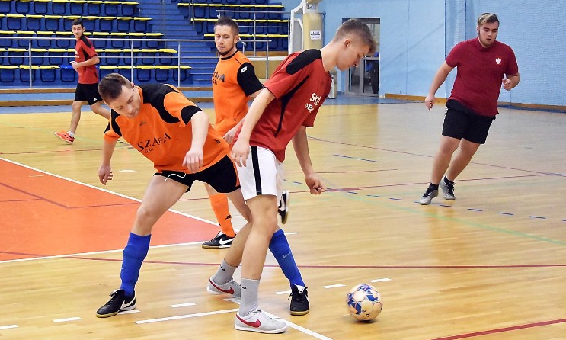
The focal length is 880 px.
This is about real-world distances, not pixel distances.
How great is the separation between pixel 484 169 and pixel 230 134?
621cm

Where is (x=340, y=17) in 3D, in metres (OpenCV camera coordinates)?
(1.59, -4.17, 24.36)

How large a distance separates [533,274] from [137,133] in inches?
104

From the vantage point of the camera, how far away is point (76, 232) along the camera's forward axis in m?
6.62

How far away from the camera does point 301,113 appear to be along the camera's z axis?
14.5 feet

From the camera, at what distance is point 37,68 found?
69.9 ft

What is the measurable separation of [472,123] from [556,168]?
2.90 metres

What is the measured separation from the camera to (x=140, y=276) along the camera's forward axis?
5.40 metres

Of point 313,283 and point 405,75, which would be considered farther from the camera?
point 405,75

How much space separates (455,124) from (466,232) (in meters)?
1.49

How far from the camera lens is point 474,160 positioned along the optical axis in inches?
439

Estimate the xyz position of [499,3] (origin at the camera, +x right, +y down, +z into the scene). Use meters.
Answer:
(4.87, -3.74, 20.01)

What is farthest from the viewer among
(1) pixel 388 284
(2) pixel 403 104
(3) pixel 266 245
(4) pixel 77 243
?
(2) pixel 403 104

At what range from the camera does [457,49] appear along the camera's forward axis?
8.06m

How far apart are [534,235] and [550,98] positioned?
13.4 metres

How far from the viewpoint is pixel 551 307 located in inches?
189

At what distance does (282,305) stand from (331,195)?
3.72m

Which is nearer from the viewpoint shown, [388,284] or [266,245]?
[266,245]

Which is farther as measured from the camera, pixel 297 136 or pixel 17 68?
pixel 17 68

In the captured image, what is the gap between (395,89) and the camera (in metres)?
23.1

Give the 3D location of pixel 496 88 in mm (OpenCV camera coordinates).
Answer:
(1919, -737, 8002)

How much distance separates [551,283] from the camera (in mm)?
5303

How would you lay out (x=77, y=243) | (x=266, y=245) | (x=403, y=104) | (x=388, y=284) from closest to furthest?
(x=266, y=245)
(x=388, y=284)
(x=77, y=243)
(x=403, y=104)
